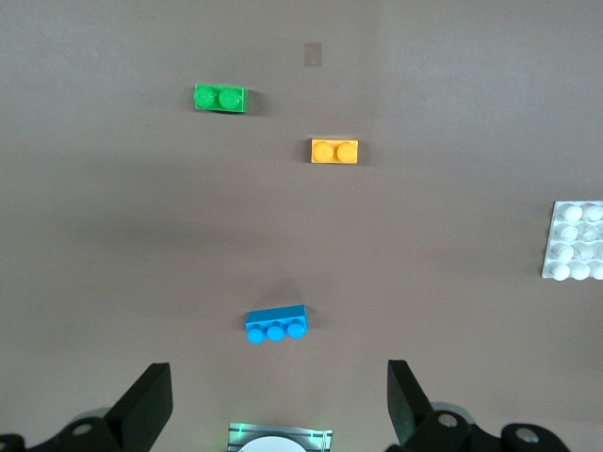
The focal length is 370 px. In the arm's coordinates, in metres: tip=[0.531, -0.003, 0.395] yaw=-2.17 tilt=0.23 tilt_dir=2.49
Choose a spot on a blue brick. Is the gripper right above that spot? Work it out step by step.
Blue brick: pixel (275, 324)
Going straight down, the gripper lands at: (300, 187)
Error right in the image ≈ -0.042 m
Error up in the image ≈ -0.209 m
Image right, in the arm's axes = (cos(yaw), sin(yaw)) = (cos(-2.17), sin(-2.17)) = (-0.564, -0.826)
Image up, in the arm's axes = (-sin(yaw), cos(yaw)) = (0.826, -0.564)
Move = error right × image right + error up × image up = -0.042 × (-0.564, -0.826) + (-0.209) × (0.826, -0.564) = (-0.149, 0.153) m
New position = tip + move = (0.531, -0.003) + (-0.149, 0.153) = (0.382, 0.150) m
Distance to move = √((-0.149)² + 0.153²) = 0.214 m
Lined up (within 0.02 m)? 0.214 ≥ 0.02, so no
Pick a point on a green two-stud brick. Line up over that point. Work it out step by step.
Green two-stud brick: pixel (217, 98)
Going straight down, the gripper lands at: (300, 187)
Error right in the image ≈ -0.103 m
Error up in the image ≈ 0.128 m
Image right, in the arm's axes = (cos(yaw), sin(yaw)) = (cos(-2.17), sin(-2.17)) = (-0.564, -0.826)
Image up, in the arm's axes = (-sin(yaw), cos(yaw)) = (0.826, -0.564)
Move = error right × image right + error up × image up = -0.103 × (-0.564, -0.826) + 0.128 × (0.826, -0.564) = (0.164, 0.013) m
New position = tip + move = (0.531, -0.003) + (0.164, 0.013) = (0.695, 0.010) m
Distance to move = √(0.164² + 0.013²) = 0.165 m
Already lined up (within 0.02 m)? 0.165 ≥ 0.02, so no
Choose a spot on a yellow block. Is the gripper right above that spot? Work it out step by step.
Yellow block: pixel (327, 151)
Going straight down, the gripper lands at: (300, 187)
Error right in the image ≈ 0.038 m
Error up in the image ≈ 0.059 m
Image right, in the arm's axes = (cos(yaw), sin(yaw)) = (cos(-2.17), sin(-2.17)) = (-0.564, -0.826)
Image up, in the arm's axes = (-sin(yaw), cos(yaw)) = (0.826, -0.564)
Move = error right × image right + error up × image up = 0.038 × (-0.564, -0.826) + 0.059 × (0.826, -0.564) = (0.027, -0.065) m
New position = tip + move = (0.531, -0.003) + (0.027, -0.065) = (0.558, -0.068) m
Distance to move = √(0.027² + (-0.065)²) = 0.070 m
Lined up (within 0.02 m)? 0.070 ≥ 0.02, so no
